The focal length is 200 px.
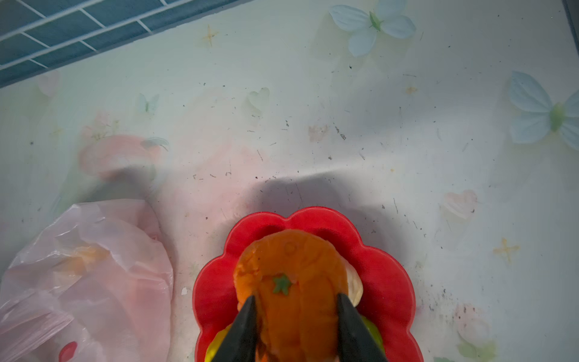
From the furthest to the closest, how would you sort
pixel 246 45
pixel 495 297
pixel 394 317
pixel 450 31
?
pixel 246 45 > pixel 450 31 > pixel 495 297 > pixel 394 317

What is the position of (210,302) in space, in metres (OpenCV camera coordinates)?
(-0.104, 0.131, 0.252)

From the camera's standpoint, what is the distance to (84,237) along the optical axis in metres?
0.245

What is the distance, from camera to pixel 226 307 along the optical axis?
0.262 meters

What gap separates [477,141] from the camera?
9.88 inches

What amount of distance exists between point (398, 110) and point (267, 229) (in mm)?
224

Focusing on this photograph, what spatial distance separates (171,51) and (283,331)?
1.400 feet

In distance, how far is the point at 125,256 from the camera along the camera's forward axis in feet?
0.797

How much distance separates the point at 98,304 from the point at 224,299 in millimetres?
134

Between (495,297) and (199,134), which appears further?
(199,134)

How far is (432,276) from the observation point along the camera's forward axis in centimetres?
24.8

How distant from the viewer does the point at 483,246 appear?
24.1 cm

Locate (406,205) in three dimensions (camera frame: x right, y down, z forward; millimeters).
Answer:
(143, 20, 259)

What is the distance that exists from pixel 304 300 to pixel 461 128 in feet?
0.956

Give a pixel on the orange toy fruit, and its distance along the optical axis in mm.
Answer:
[291, 260], 91 mm

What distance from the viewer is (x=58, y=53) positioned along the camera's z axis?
1.287 ft

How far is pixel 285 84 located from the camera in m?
0.301

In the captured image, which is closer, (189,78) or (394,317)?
(394,317)
